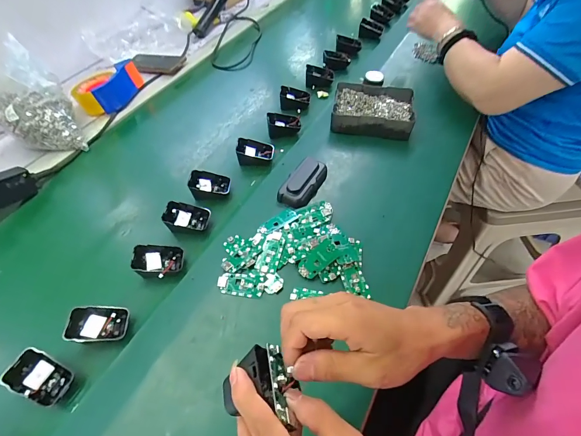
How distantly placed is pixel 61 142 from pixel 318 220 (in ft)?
1.812

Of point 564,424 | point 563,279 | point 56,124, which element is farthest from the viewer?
point 56,124

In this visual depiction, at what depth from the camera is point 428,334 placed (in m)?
0.264

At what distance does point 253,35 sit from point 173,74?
13.02 inches

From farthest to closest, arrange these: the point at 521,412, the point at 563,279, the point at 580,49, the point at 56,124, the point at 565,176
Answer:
1. the point at 565,176
2. the point at 56,124
3. the point at 580,49
4. the point at 563,279
5. the point at 521,412

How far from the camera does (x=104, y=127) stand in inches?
28.12

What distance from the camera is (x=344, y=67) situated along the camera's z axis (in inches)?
32.30

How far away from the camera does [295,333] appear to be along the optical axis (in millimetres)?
249

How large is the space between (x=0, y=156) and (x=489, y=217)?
1146mm

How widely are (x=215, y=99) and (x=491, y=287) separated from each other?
1039 mm

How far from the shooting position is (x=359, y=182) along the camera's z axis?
585mm

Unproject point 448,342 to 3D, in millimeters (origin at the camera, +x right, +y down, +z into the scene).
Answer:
(132, 104, 273)

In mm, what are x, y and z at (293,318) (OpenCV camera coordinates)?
(2, 79, 257)

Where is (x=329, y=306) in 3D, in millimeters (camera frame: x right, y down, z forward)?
(31, 70, 258)

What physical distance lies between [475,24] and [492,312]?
0.871 m

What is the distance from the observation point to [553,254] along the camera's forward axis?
1.159 feet

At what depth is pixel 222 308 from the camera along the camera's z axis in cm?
44.5

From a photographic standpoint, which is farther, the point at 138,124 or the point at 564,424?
the point at 138,124

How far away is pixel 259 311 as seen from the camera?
441 mm

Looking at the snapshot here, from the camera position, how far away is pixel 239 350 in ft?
1.366

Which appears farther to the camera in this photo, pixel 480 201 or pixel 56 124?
pixel 480 201

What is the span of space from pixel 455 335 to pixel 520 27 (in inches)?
28.77
